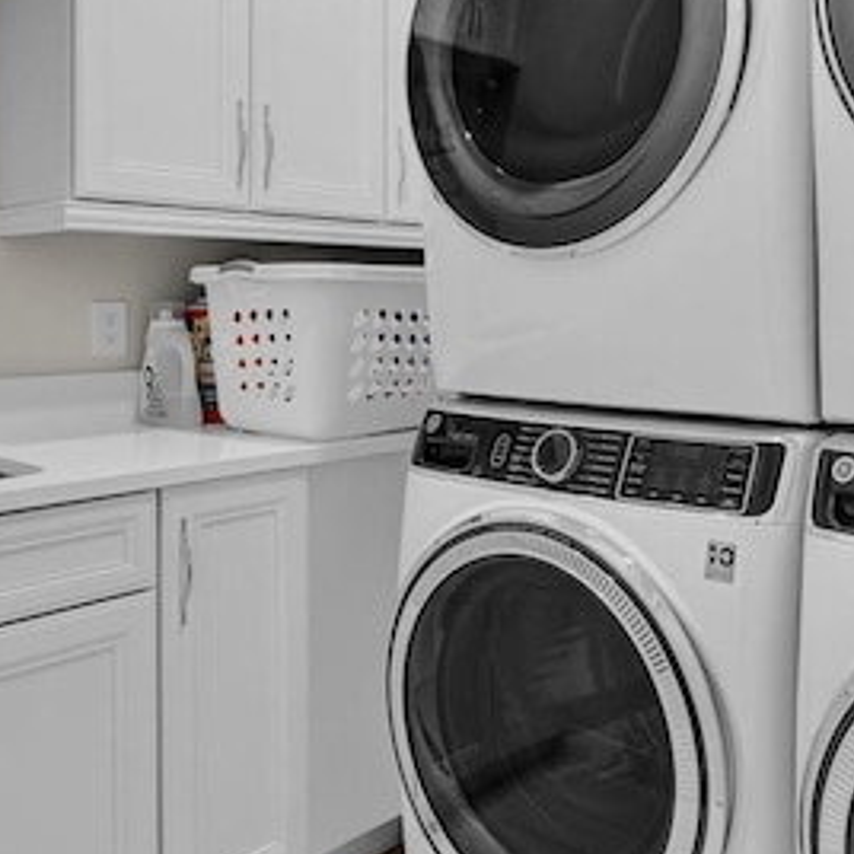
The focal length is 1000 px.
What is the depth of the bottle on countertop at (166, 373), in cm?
230.1
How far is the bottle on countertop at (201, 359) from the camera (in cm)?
231.8
